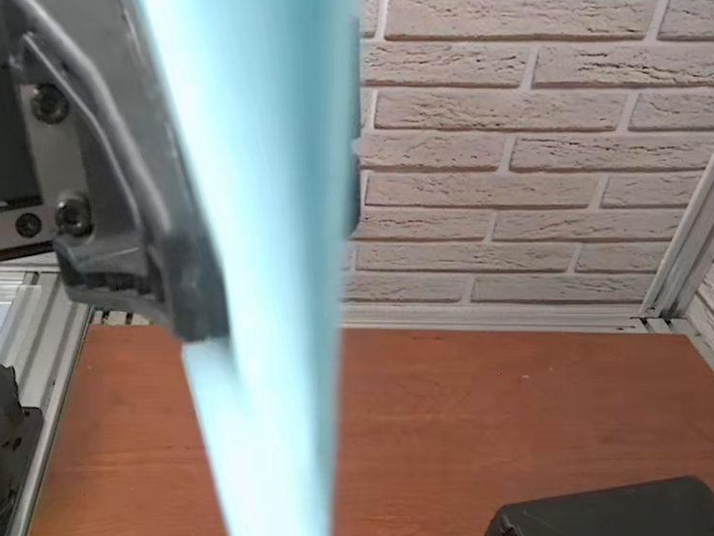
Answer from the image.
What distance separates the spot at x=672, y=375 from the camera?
Close to 762 millimetres.

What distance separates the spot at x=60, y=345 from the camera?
Close to 679 millimetres.

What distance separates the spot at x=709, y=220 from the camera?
Close to 818 millimetres.

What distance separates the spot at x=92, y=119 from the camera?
Close to 99 millimetres.

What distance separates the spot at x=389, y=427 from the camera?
Close to 661 millimetres.

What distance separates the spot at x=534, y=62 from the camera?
Close to 705 millimetres.

